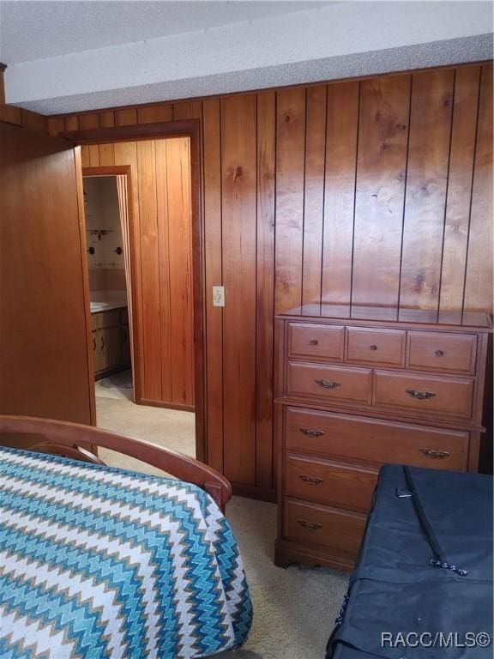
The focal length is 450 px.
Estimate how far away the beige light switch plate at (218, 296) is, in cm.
265.8
